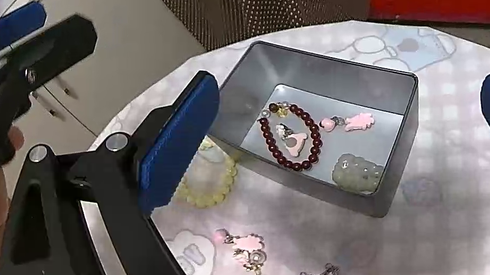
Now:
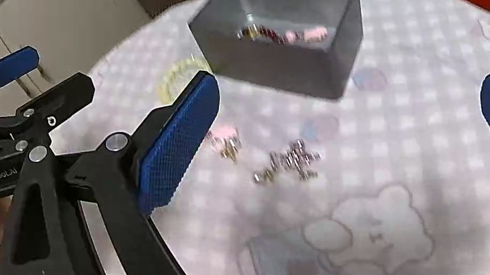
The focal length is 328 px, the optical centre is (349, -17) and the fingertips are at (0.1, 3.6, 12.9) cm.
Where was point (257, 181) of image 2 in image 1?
out of view
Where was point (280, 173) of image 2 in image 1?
out of view
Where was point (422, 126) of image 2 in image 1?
[476, 255]
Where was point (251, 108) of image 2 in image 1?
[279, 215]
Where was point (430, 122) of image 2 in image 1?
[486, 250]
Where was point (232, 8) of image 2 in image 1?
[259, 77]
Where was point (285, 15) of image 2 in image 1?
[323, 85]
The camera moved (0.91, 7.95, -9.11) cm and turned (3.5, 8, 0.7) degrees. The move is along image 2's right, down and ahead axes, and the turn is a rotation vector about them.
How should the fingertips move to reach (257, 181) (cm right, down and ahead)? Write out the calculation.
In image 1: out of view, so can't triangulate
Estimated depth ~ 21.5 cm
Right of the camera ~ -7.1 cm
Down from the camera ~ 15.5 cm
Offset = (right, down, depth) - fingertips = (-7.1, 15.5, 21.5) - (0.1, 3.6, 12.9) = (-7.2, 11.9, 8.6) cm
Would the fingertips close on that exact spot? no
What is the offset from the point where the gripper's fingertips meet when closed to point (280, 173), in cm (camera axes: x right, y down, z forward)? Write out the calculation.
In image 1: out of view, so can't triangulate
Estimated depth ~ 22.1 cm
Right of the camera ~ -5.4 cm
Down from the camera ~ 14.8 cm
Offset = (right, down, depth) - fingertips = (-5.4, 14.8, 22.1) - (0.1, 3.6, 12.9) = (-5.5, 11.2, 9.2) cm
Would the fingertips close on that exact spot? no
